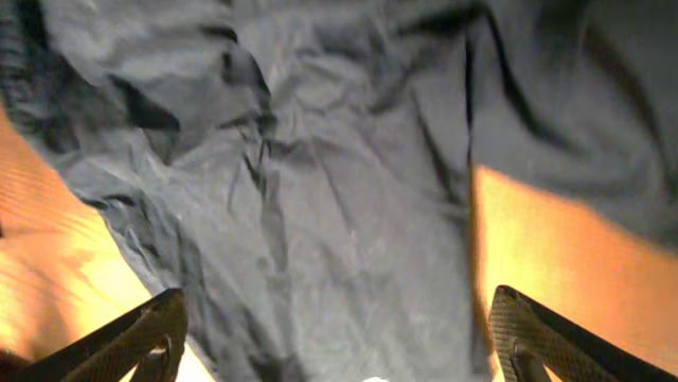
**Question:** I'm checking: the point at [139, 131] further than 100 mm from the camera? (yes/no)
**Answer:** yes

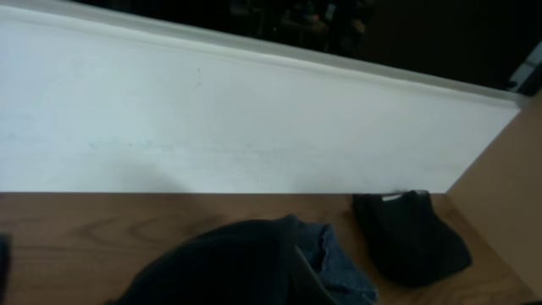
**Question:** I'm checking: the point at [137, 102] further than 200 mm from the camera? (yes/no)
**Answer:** yes

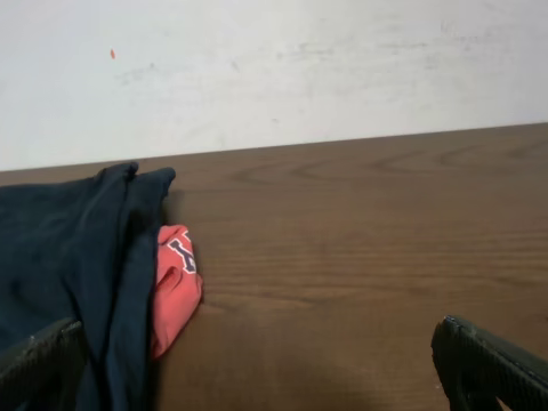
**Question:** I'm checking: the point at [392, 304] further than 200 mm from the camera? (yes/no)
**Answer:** yes

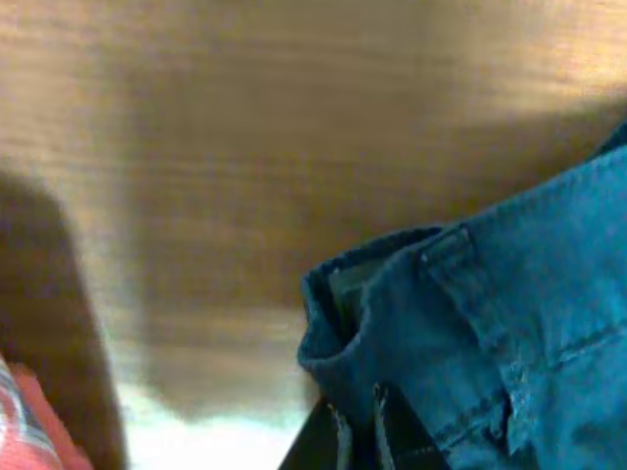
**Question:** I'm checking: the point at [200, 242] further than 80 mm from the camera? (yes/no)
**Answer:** yes

